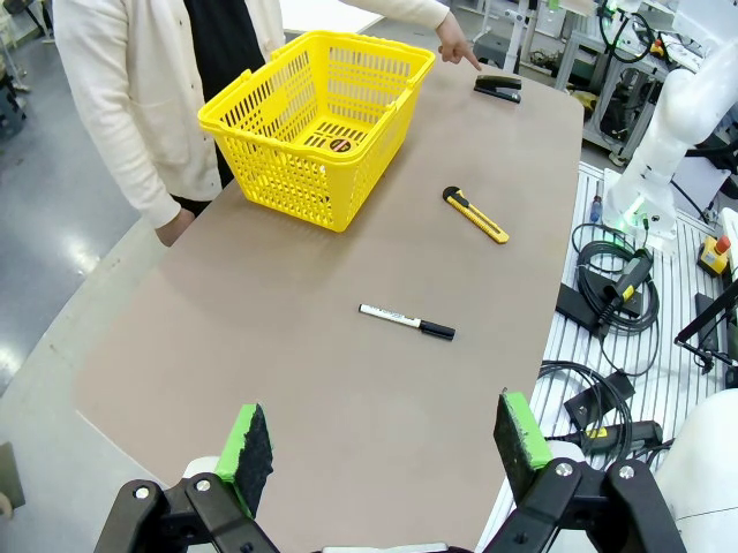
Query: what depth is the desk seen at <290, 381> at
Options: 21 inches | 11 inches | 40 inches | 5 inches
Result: 21 inches
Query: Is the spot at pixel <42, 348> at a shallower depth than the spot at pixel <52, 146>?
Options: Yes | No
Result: Yes
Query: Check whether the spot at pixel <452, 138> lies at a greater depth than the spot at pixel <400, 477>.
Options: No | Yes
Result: Yes
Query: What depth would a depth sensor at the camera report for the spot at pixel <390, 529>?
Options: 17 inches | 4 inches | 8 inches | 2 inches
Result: 17 inches
